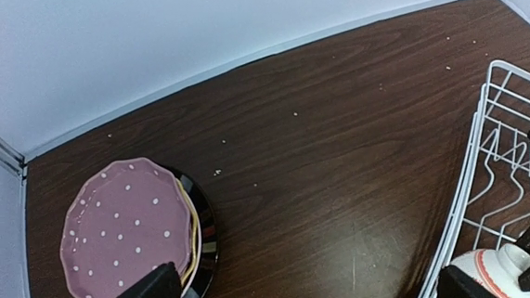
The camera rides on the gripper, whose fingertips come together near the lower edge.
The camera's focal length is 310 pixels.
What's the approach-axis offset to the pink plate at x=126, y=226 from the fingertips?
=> Approximately 16.8 cm.
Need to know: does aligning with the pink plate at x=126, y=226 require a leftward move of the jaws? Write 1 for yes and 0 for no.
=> 1
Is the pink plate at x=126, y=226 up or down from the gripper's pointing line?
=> Down.
